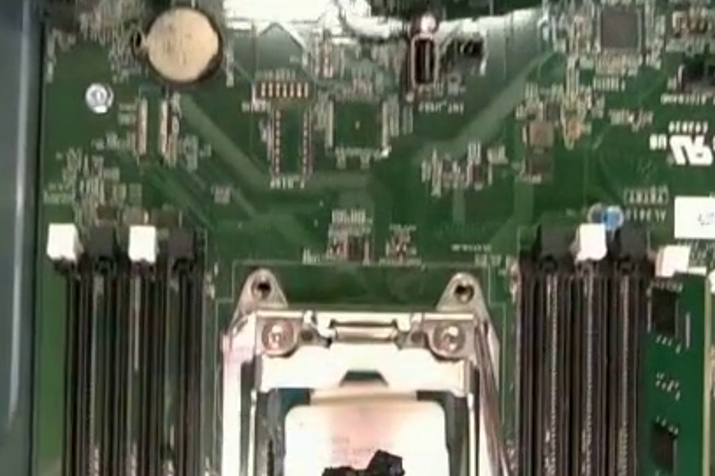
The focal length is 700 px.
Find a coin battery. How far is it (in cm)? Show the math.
Location: (181, 46)
Edges: (155, 18), (210, 72)
Apparent size = √((210 - 155)² + (72 - 18)²) = 77 px
True size ≈ 2.1 cm
Distance = focal length · true size / apparent size = 700 · 2.1 / 77 = 19.1 cm
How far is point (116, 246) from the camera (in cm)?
18.0
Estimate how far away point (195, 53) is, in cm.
19.0
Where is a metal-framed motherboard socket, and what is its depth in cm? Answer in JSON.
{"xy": [362, 334], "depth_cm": 18.9}
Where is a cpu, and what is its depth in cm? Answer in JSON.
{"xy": [362, 431], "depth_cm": 18.5}
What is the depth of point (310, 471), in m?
0.183
